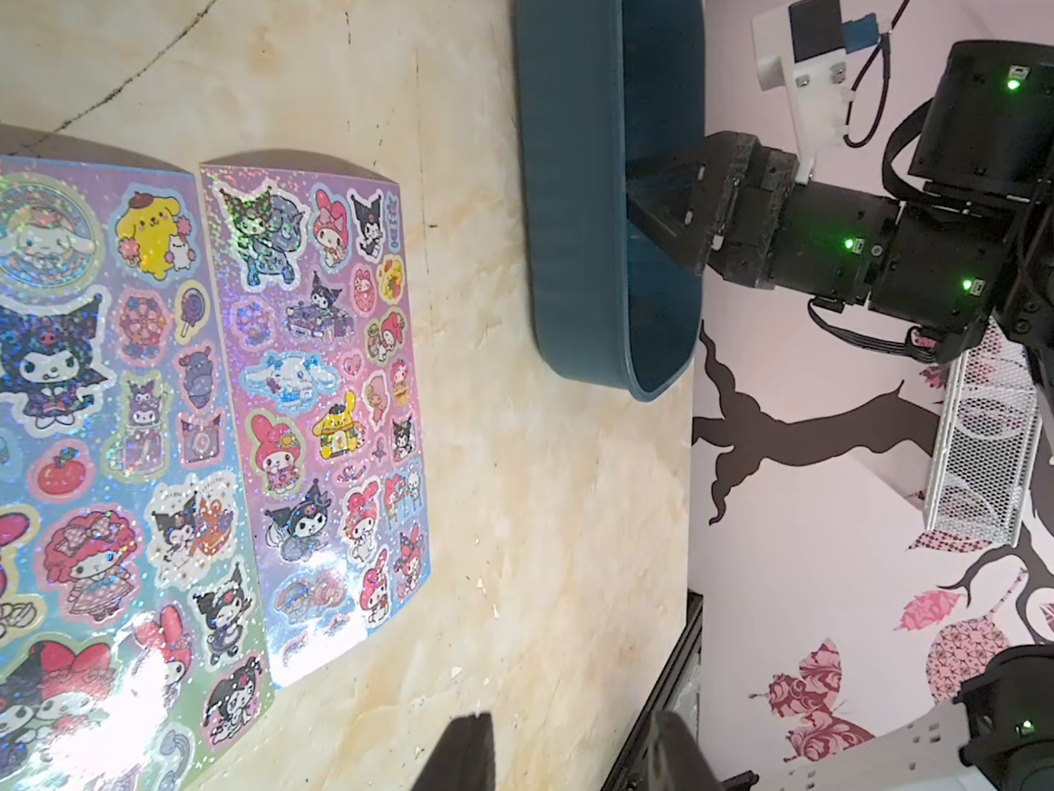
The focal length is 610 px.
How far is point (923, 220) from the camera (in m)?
0.30
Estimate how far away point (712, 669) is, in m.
0.87
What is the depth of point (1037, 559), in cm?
66.4
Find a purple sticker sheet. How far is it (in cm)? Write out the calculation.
Location: (301, 234)
Edge pixels: (297, 172), (360, 641)
Span in pixels = √((360 - 297)² + (641 - 172)²) = 473 px
Real span ≈ 16.7 cm
Depth = focal length · real span / span in pixels = 610 · 16.7 / 473 = 21.5 cm
